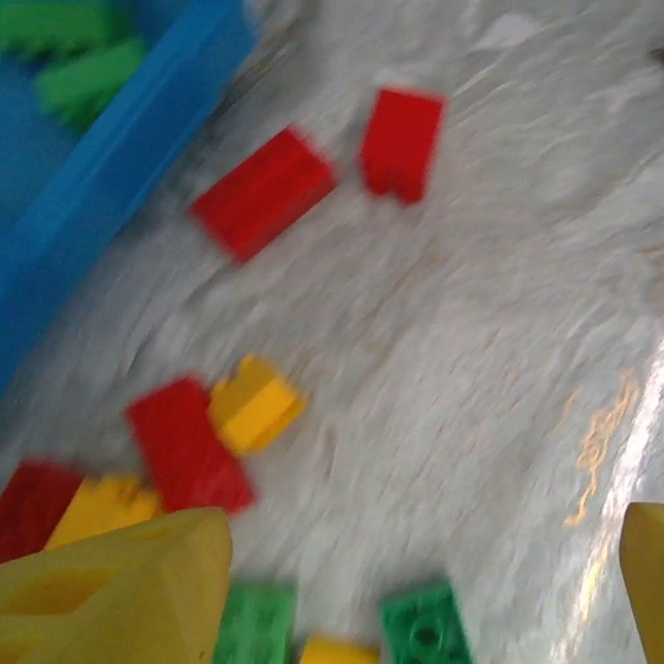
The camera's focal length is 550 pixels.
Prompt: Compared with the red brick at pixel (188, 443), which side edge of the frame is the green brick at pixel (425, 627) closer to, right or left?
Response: right

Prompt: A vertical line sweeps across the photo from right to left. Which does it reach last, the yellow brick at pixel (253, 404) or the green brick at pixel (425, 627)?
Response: the yellow brick

